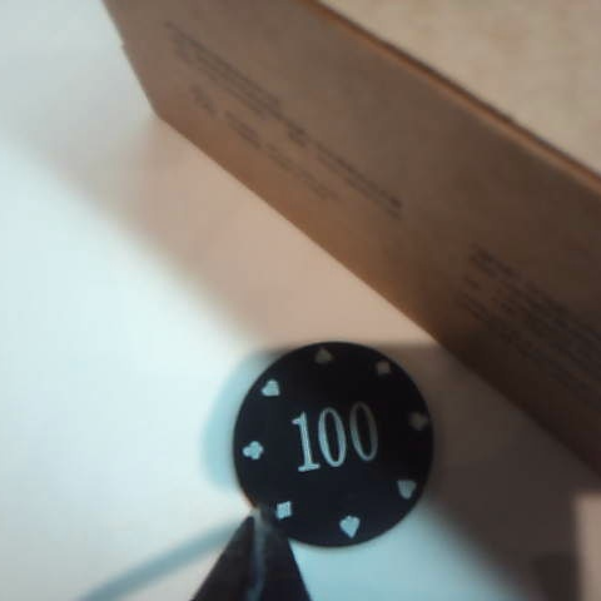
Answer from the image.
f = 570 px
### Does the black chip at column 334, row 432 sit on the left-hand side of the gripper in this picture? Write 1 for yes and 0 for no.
0

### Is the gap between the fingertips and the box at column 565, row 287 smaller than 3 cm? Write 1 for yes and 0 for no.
0

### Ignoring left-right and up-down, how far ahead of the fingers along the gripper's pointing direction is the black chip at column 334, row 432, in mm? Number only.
17

